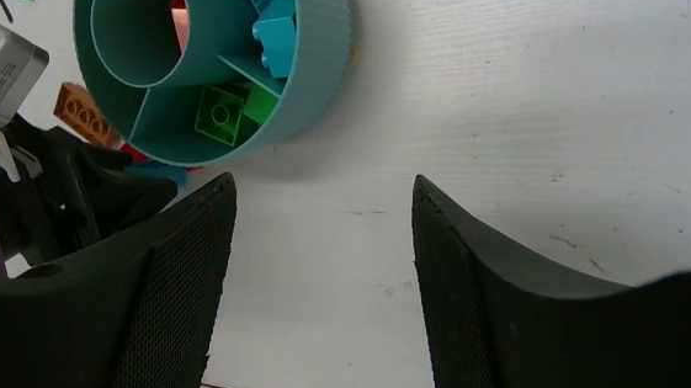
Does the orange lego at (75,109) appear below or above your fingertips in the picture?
Above.
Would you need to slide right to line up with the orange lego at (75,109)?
Nope.
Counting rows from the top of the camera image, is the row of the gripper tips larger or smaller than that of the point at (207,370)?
Smaller.
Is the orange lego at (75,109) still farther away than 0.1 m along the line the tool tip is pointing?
Yep.
